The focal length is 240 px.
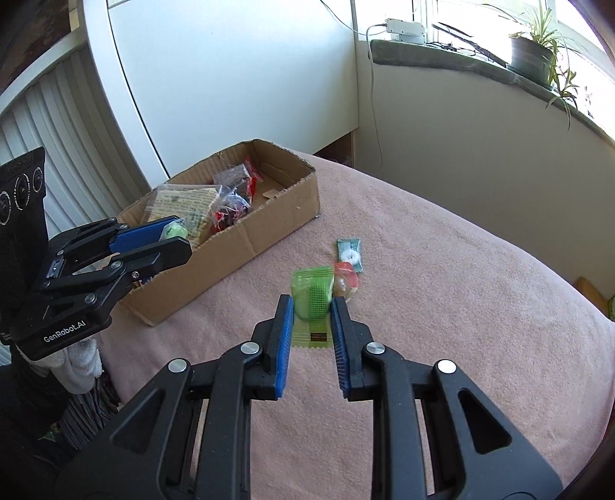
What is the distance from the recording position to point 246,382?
65 millimetres

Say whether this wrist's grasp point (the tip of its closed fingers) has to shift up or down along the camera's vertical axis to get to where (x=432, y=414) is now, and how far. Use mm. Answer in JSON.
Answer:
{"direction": "down", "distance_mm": 20}

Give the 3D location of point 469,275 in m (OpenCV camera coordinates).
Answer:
(0.172, 0.036, 0.210)

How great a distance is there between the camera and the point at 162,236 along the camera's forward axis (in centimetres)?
14.0

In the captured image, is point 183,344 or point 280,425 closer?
point 280,425

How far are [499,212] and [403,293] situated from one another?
0.583 metres

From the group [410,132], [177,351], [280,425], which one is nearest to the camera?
[280,425]

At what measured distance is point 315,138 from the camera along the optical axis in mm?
621

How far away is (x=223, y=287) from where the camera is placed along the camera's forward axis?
23.9cm

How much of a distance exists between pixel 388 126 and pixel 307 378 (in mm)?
704

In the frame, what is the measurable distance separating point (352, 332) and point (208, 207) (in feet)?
0.720

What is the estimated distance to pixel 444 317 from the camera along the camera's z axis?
7.45 inches

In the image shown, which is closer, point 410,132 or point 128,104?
point 128,104

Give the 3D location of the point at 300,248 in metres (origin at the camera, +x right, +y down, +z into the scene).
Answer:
(-0.009, 0.006, 0.263)

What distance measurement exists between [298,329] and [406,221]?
20.5 cm

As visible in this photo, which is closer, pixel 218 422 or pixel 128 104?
pixel 218 422

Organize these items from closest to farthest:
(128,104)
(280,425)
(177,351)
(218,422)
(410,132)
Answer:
(218,422) < (280,425) < (177,351) < (128,104) < (410,132)

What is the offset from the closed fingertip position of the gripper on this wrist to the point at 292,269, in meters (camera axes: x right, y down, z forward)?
(-0.017, -0.008, 0.118)

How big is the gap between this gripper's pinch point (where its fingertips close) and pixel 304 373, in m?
0.085

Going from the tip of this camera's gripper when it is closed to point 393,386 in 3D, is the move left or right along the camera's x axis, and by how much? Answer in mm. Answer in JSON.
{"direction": "right", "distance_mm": 24}

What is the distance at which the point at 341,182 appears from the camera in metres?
0.328

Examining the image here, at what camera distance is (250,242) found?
23.9 centimetres

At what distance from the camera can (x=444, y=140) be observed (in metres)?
0.535

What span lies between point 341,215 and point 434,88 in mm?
503

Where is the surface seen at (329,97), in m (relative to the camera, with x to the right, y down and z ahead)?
(0.061, -0.407, 0.573)

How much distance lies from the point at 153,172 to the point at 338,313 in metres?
0.395

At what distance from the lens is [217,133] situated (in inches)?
15.89
